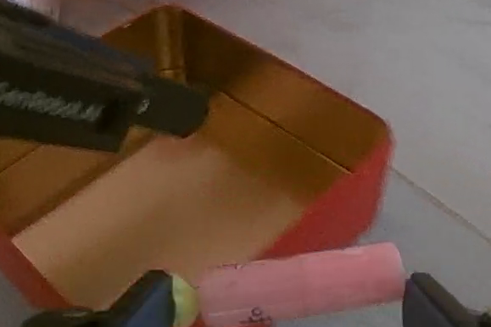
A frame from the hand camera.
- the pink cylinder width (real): 1.4 cm
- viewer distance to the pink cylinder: 13.8 cm
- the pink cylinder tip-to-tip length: 4.7 cm
